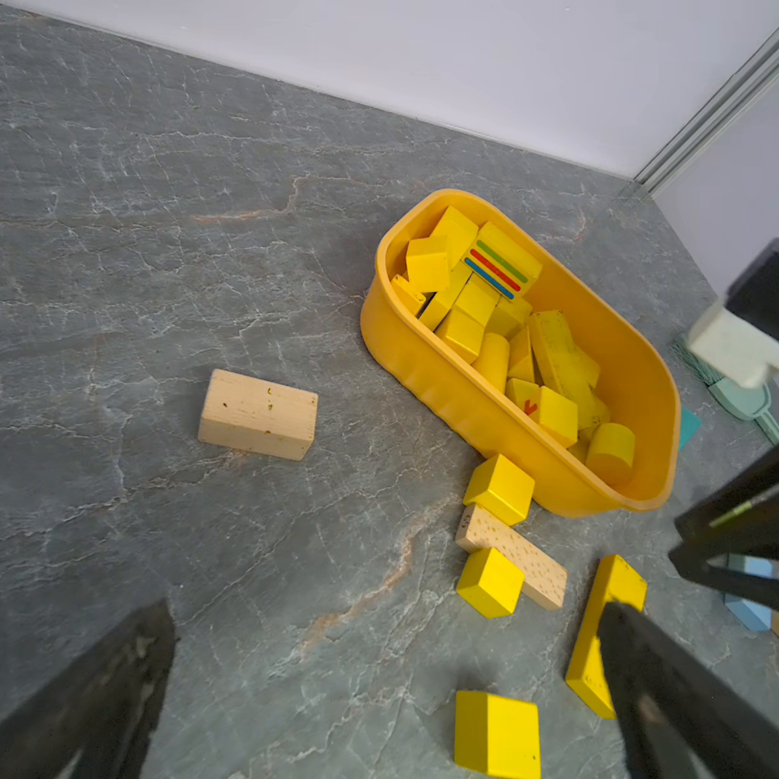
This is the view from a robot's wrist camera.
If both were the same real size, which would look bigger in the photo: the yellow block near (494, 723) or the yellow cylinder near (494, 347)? the yellow block
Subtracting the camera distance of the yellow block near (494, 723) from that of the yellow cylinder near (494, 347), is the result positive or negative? positive
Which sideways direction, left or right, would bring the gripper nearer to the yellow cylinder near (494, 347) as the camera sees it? right
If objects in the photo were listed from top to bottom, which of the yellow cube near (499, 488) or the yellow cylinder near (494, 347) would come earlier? the yellow cylinder
